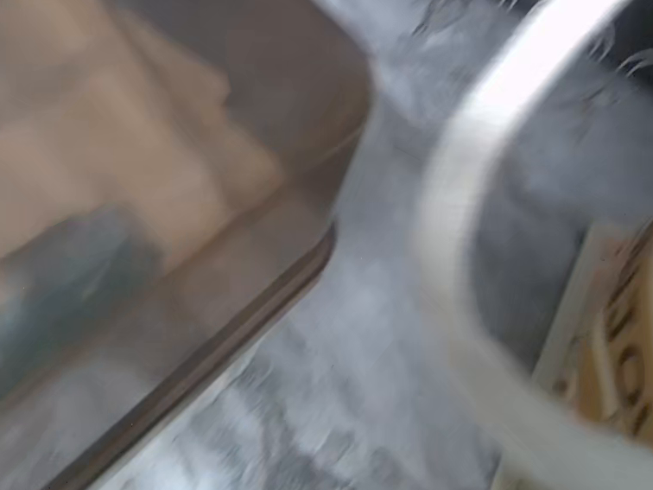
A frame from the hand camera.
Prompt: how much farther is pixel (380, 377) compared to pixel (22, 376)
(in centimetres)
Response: 23.3 centimetres

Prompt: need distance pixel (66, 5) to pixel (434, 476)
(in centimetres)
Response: 27.1 centimetres

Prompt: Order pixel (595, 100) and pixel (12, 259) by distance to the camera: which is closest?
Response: pixel (12, 259)

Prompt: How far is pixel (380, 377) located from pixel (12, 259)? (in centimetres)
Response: 25.2 centimetres

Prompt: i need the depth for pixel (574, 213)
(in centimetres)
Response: 41.8 centimetres

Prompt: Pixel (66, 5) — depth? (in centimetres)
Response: 13.4 centimetres

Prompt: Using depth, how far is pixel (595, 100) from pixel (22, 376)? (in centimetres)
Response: 46.6 centimetres

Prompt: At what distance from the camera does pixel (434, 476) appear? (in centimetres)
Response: 31.4 centimetres

